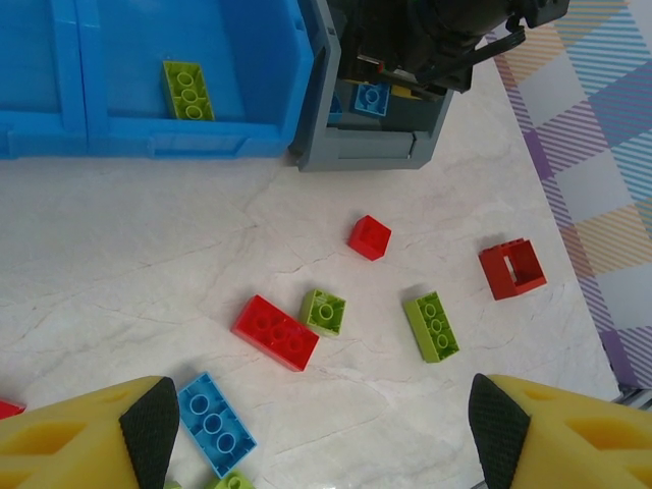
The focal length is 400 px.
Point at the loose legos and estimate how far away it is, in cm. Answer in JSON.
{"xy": [275, 331], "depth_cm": 31.4}
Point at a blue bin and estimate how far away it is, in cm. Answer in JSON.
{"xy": [41, 138], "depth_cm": 24.8}
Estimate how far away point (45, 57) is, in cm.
31.0
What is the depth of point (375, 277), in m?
0.403
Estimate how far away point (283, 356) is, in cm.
31.1
